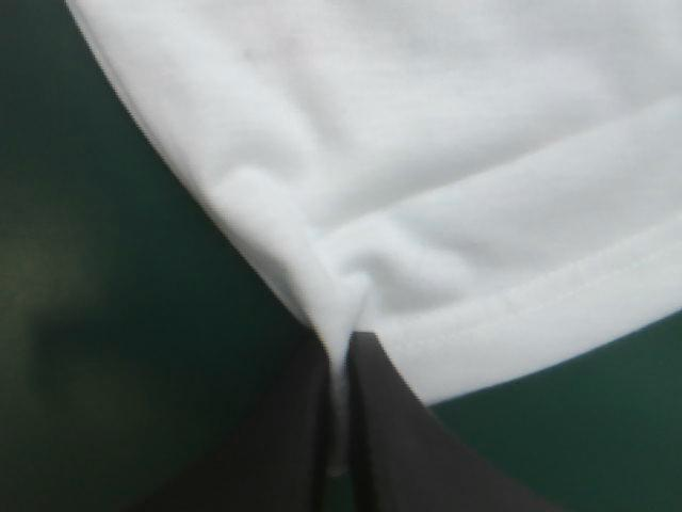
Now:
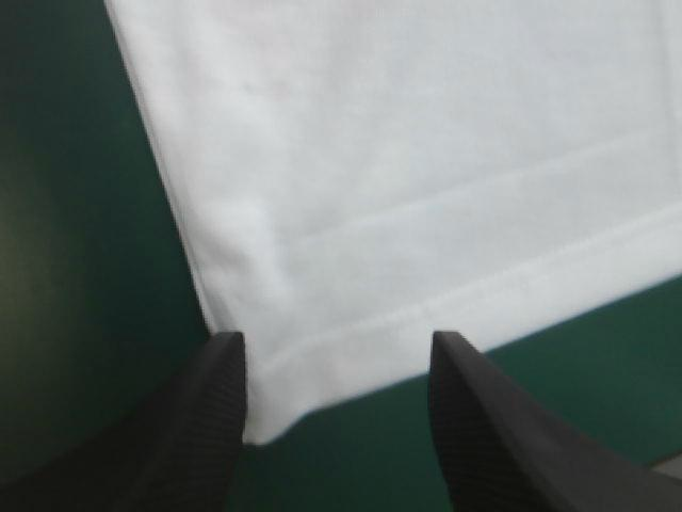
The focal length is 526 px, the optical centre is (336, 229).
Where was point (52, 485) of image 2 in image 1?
on the gripper
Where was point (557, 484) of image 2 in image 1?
on the gripper
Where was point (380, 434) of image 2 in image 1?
out of view
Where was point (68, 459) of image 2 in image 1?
on the gripper
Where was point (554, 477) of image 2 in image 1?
on the gripper
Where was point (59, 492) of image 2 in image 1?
on the gripper
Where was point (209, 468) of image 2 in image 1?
on the gripper
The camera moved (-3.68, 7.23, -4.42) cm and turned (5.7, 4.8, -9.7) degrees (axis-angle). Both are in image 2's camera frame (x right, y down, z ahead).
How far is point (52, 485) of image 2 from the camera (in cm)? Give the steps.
Match in image 1: it moves with the camera, so can't triangulate
Depth by eye ≈ 6.3 cm
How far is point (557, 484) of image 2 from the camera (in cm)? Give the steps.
Match in image 1: it moves with the camera, so can't triangulate
Depth by eye ≈ 6.3 cm
